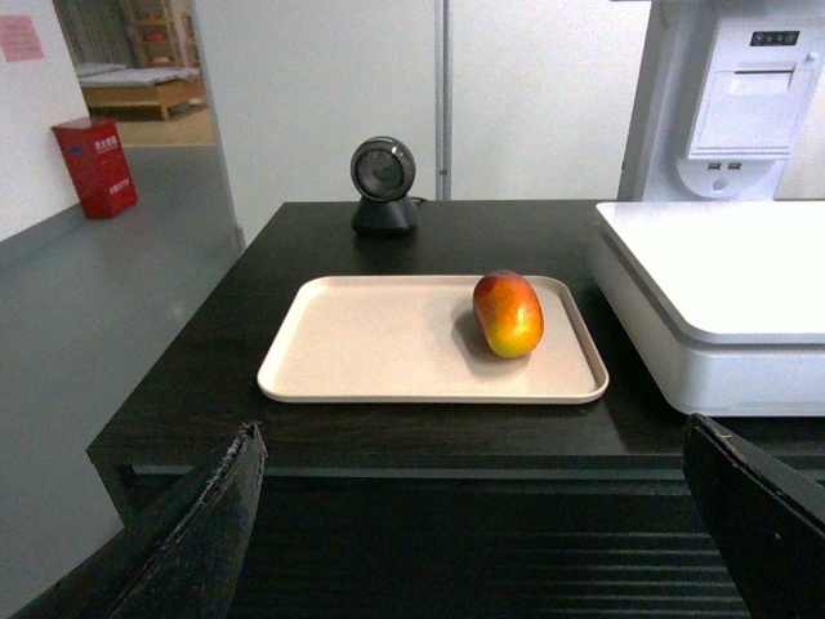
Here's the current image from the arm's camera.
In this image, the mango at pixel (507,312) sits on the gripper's right.
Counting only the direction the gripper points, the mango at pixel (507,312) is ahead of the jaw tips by 32.7 centimetres.
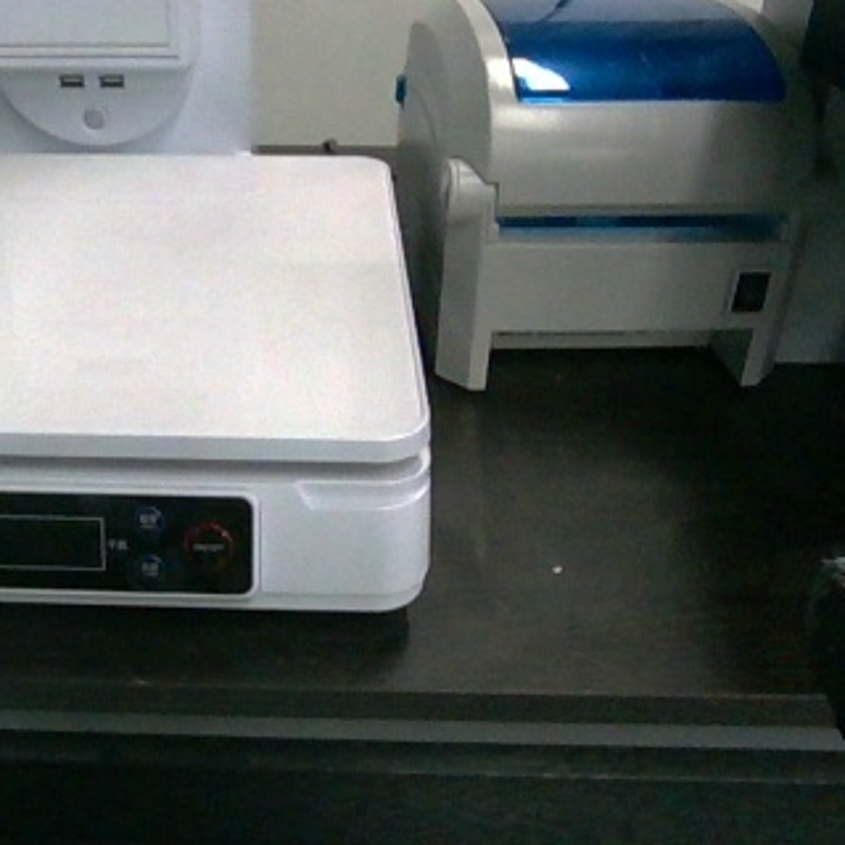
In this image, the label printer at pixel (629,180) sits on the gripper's right.
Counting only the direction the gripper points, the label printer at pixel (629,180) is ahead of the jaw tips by 39.5 centimetres.
